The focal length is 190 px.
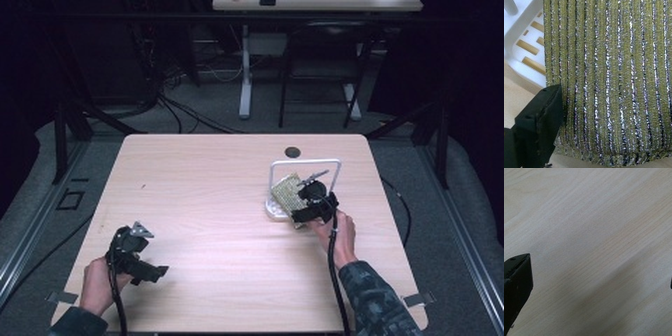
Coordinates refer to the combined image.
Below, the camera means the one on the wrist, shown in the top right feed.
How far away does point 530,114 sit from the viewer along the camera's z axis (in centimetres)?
6.9

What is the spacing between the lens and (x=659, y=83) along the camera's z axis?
0.276 feet

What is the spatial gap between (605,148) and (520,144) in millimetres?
37

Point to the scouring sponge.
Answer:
(612, 69)

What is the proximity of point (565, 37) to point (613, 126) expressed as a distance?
0.048m

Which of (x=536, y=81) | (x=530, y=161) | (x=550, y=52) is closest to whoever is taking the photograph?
(x=530, y=161)

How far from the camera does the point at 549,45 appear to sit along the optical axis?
9.5cm

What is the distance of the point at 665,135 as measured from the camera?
8.5 cm

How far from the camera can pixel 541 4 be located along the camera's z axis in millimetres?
146

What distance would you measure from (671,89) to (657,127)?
0.019 metres

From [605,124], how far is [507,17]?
0.329ft

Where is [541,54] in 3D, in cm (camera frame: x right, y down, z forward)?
(-3.4, -2.2, 14.0)

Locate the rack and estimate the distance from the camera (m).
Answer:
[518,31], 0.139 m

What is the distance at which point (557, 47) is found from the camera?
9.3cm

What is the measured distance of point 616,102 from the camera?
0.085 m

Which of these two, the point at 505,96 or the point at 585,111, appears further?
the point at 505,96

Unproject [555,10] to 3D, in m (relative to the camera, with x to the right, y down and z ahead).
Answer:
(-0.016, -0.036, 0.092)

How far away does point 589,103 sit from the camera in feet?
0.286

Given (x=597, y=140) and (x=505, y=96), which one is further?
(x=505, y=96)
